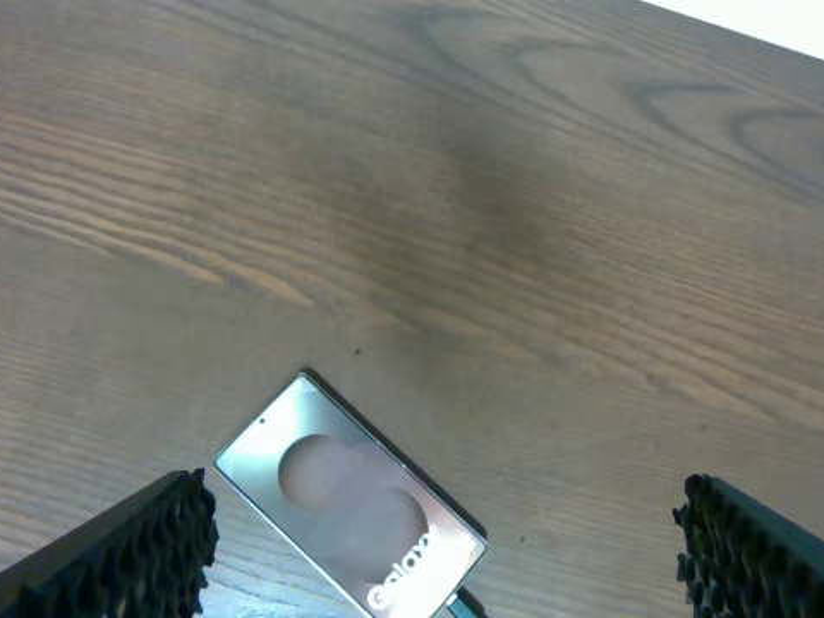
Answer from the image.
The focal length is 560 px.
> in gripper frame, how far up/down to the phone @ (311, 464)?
down 16.8 centimeters
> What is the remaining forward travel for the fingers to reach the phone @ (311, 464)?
19.9 centimeters
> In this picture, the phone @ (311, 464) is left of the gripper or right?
left
